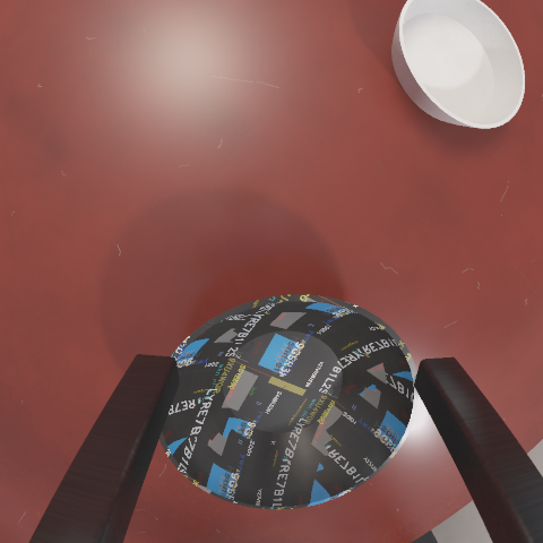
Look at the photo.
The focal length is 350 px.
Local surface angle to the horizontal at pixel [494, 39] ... 76 degrees
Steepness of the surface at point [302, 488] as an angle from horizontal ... 58 degrees
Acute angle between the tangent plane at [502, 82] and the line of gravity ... 16 degrees
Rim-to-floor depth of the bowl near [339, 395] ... 3.6cm
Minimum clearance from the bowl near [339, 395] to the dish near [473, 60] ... 10.4cm
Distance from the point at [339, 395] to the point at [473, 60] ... 21.7cm
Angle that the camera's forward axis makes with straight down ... 13 degrees
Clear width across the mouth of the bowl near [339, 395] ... 12.3cm
